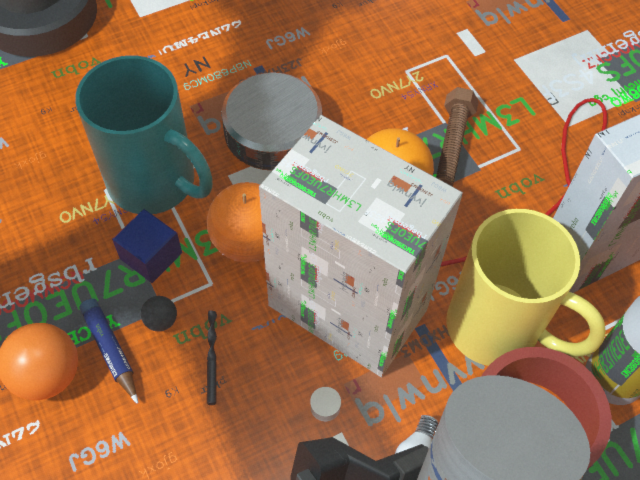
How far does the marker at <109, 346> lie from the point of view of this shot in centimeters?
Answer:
60.9
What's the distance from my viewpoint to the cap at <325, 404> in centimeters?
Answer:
59.3
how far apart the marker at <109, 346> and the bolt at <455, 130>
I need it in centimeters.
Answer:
33.6
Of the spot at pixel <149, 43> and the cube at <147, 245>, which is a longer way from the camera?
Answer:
spot at pixel <149, 43>
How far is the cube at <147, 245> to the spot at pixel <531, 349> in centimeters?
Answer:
29.2
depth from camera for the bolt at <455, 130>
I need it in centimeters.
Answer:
70.8
